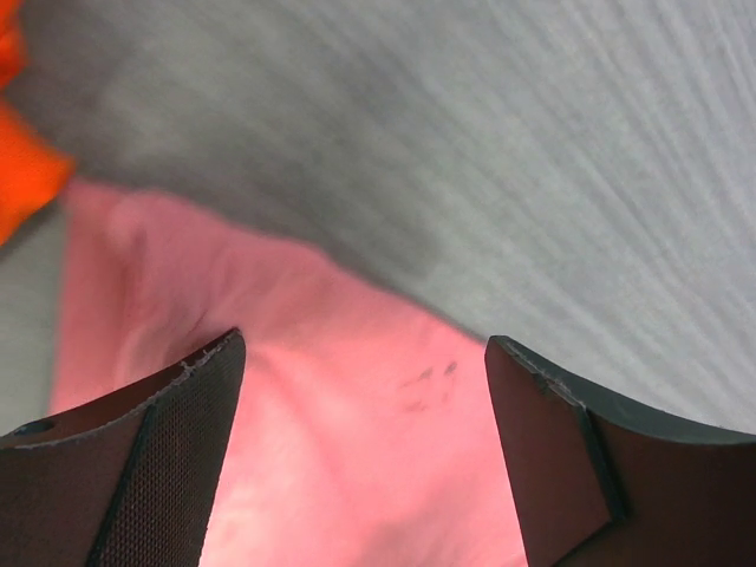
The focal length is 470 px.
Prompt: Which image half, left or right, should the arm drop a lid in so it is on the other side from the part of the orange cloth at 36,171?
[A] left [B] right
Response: B

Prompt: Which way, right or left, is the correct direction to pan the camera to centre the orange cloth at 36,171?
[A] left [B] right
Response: A

